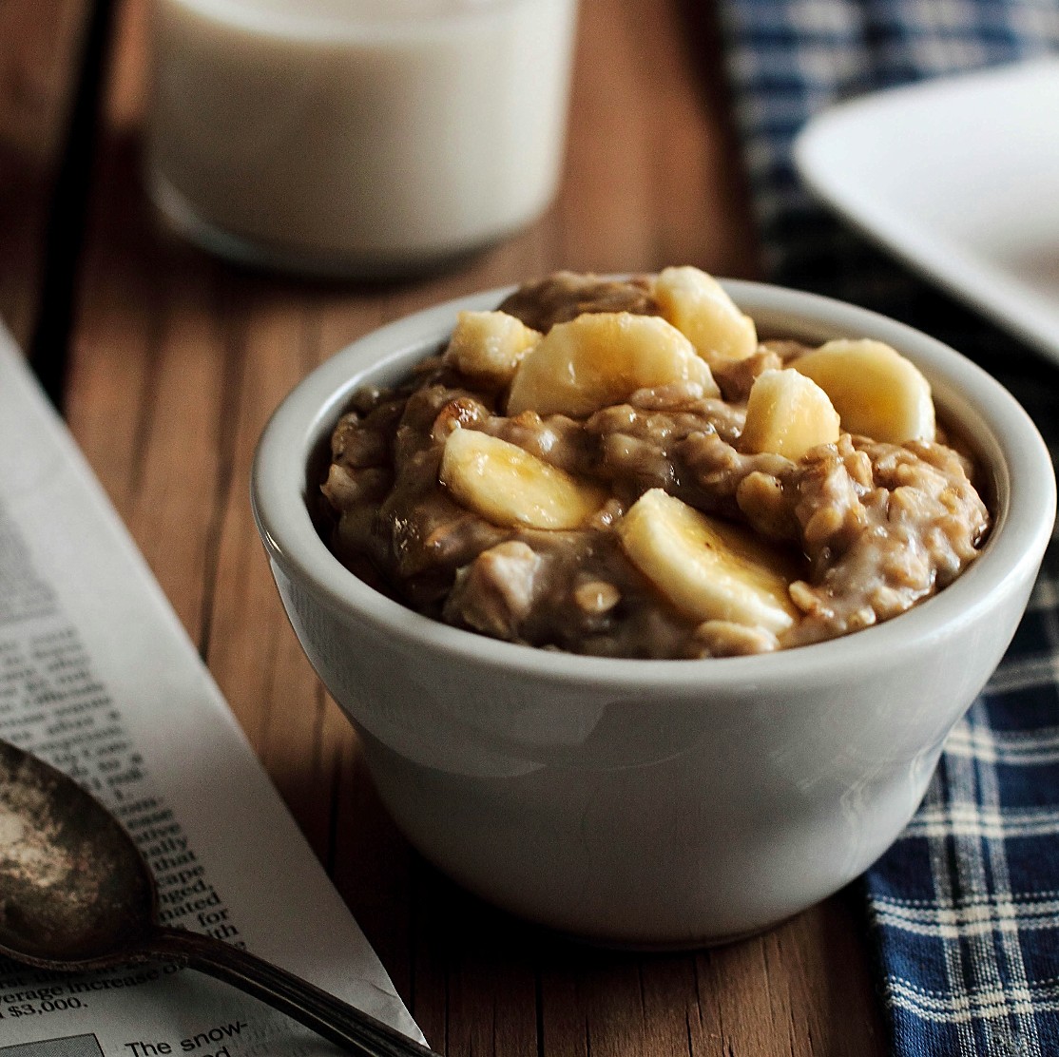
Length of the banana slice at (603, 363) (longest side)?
1.0 in
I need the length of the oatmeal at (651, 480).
3.4 in
